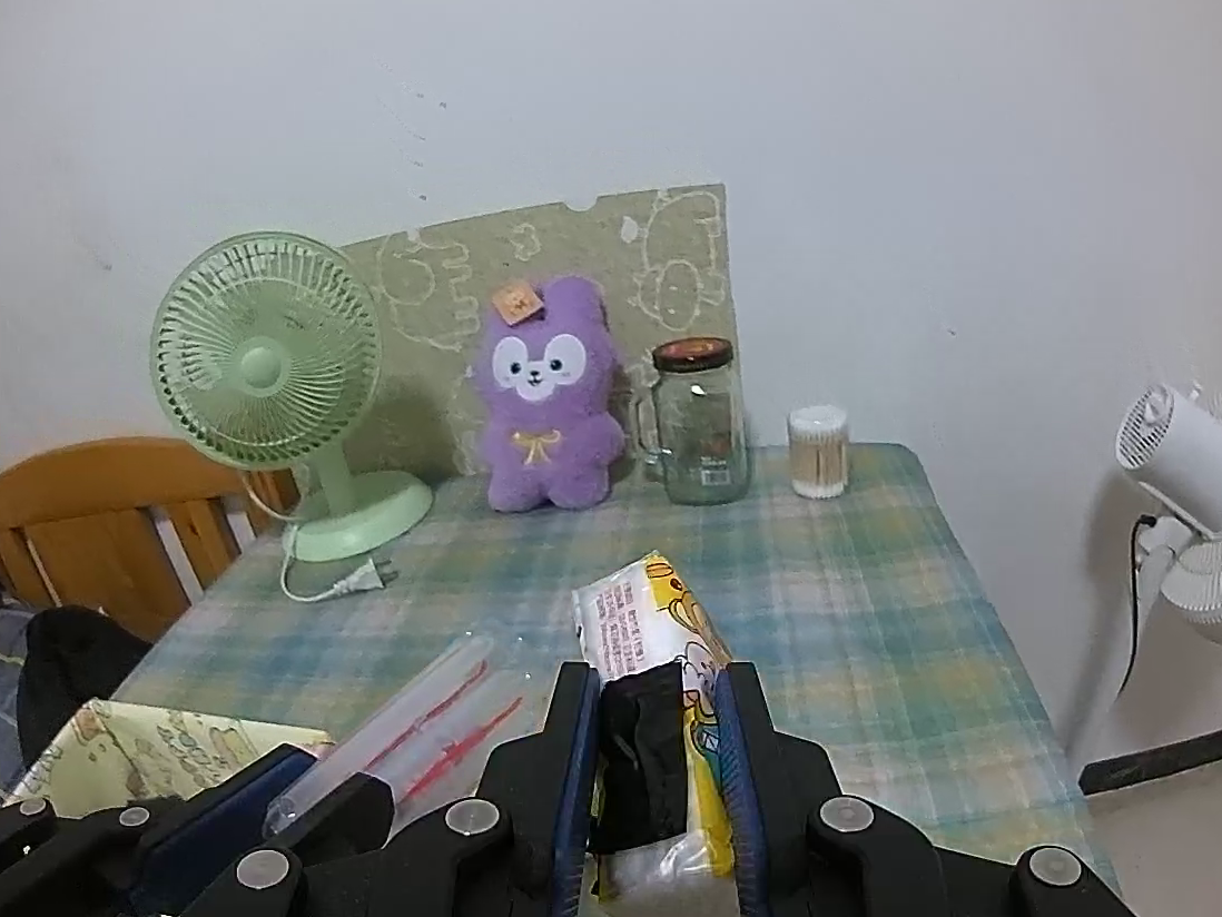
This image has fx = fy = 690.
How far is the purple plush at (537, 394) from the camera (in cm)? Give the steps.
Real size ≈ 12.1 cm
Edges: (484, 400), (610, 388)
Size in the image = √((610 − 484)² + (400 − 388)²) = 127 px
Depth = focal length × real size ÷ size in the image = 690 × 12.1 ÷ 127 = 65.7 cm
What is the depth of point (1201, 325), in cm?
59.7
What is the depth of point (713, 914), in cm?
9.6
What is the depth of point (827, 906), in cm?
6.7
